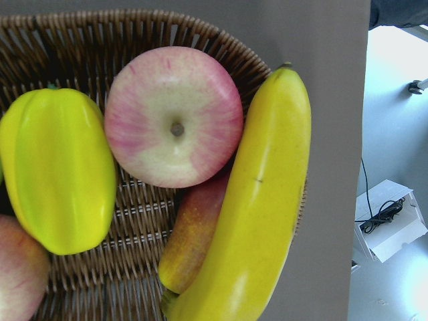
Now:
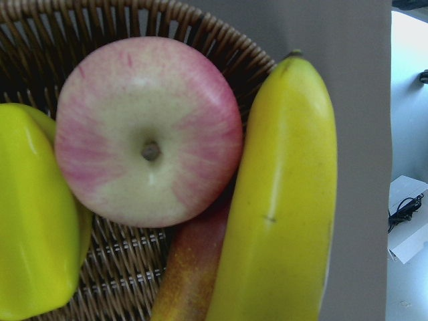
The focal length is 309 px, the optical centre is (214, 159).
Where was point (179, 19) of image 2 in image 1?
[201, 33]
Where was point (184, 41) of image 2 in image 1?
[203, 50]
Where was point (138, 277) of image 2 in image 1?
[149, 236]
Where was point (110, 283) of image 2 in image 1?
[125, 240]
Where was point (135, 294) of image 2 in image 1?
[144, 251]
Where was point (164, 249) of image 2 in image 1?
[171, 215]
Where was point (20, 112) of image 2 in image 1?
[78, 96]
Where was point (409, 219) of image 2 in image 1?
[390, 221]
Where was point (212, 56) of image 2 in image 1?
[223, 62]
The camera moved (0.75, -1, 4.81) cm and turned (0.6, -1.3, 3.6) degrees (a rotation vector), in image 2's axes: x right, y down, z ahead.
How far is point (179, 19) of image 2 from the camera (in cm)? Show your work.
Same point in image 1: (201, 33)
Lens distortion: small
Corrected for the turn = (201, 33) rotated by (-0.6, 1.3, -3.6) degrees = (200, 38)
Parallax in x = 200 - 179 = 21 px
Pixels from centre = 200 - 214 = -14 px
Depth = (focal length * move right - pixels from centre * move ahead) / parallax = (309 * 0.75 - (-14) * 4.81) / 21 = (231.75 - (-67.34)) / 21 = 299.09 / 21 = 14.2 cm
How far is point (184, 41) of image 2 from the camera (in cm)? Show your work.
Same point in image 1: (203, 50)
Lens distortion: small
Corrected for the turn = (203, 50) rotated by (-0.6, 1.3, -3.6) degrees = (203, 54)
Parallax in x = 203 - 184 = 19 px
Pixels from centre = 203 - 214 = -11 px
Depth = (focal length * move right - pixels from centre * move ahead) / parallax = (309 * 0.75 - (-11) * 4.81) / 19 = (231.75 - (-52.91)) / 19 = 284.66 / 19 = 15.0 cm
